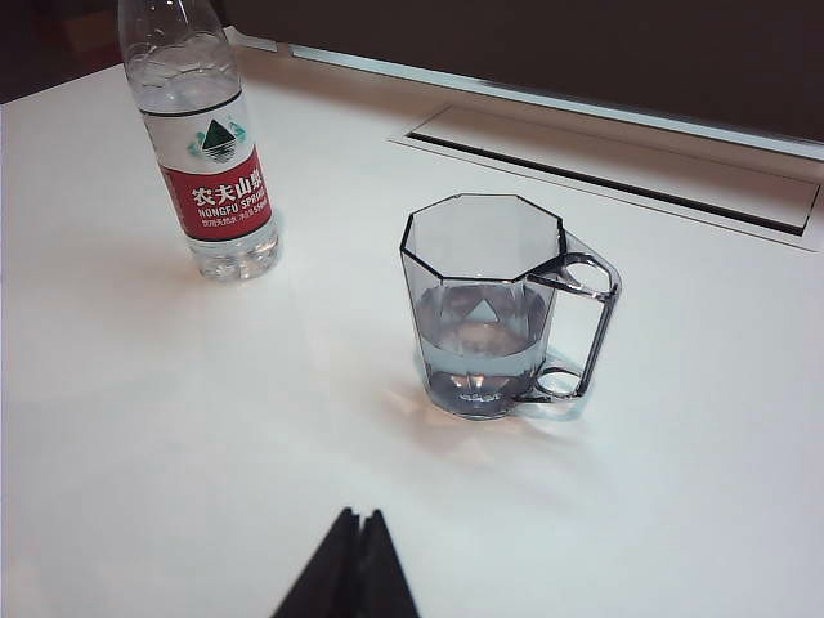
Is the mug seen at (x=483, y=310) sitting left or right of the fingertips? Right.
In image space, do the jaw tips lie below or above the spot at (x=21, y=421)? Below.
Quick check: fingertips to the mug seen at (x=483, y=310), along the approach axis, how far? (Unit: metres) Approx. 0.167 m.
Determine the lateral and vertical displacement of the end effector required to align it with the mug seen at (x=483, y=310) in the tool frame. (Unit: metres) 0.035 m right, 0.060 m down.
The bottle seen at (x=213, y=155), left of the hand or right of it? Left.
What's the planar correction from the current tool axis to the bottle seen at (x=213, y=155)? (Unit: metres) 0.129 m left, 0.031 m down.
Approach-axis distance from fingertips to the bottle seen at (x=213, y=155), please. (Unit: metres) Approx. 0.304 m.
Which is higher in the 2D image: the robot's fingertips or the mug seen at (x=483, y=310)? The mug seen at (x=483, y=310).
